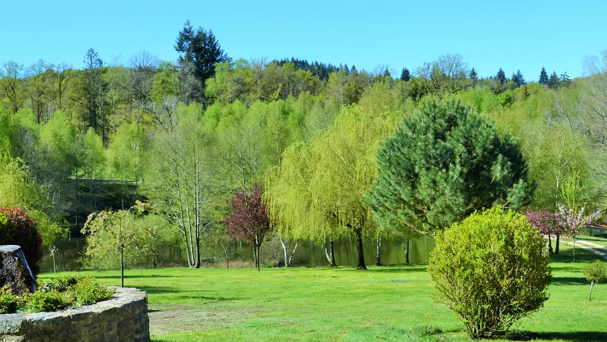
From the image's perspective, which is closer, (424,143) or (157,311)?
(157,311)

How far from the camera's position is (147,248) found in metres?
30.8

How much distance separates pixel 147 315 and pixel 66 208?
51816 mm

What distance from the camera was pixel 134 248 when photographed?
29.4m

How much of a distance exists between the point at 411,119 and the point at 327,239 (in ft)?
62.5

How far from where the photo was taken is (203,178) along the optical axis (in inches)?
1817

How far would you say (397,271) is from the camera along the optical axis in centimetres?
3258

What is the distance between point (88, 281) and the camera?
10.5m

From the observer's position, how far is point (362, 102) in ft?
186

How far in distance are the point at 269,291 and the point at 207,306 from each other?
5.34 metres

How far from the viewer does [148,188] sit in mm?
49694

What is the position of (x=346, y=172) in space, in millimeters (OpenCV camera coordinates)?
(2381, 90, 33113)

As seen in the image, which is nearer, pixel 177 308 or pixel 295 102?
pixel 177 308

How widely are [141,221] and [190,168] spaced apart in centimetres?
540

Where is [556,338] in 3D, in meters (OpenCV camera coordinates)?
(5.14, 3.40, 12.19)

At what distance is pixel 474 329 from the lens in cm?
1188

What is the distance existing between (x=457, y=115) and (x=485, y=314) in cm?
1586

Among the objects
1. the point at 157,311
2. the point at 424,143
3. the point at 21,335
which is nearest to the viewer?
the point at 21,335

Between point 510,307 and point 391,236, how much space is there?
23.4 meters

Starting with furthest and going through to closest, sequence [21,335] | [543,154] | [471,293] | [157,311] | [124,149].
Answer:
[124,149]
[543,154]
[157,311]
[471,293]
[21,335]

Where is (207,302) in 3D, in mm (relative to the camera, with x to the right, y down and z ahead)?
(-2961, 4086, 18694)

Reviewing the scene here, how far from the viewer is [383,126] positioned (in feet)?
112

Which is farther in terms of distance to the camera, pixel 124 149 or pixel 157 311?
pixel 124 149
